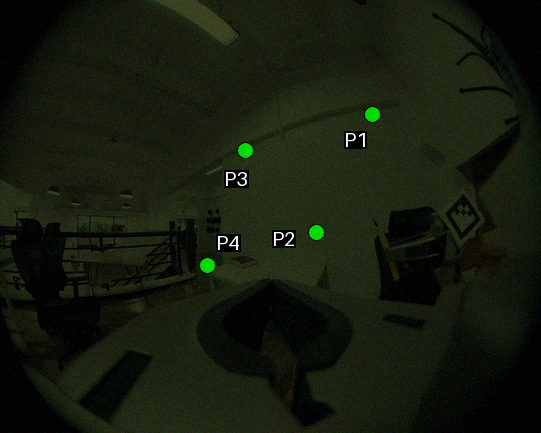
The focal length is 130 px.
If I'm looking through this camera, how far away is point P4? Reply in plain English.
It's about 3343 mm away.
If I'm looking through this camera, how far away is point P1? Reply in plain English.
Around 814 mm.
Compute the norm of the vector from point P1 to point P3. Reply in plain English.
About 1508 mm.
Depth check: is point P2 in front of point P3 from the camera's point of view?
yes
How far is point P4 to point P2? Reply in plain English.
I'd say 3420 mm.
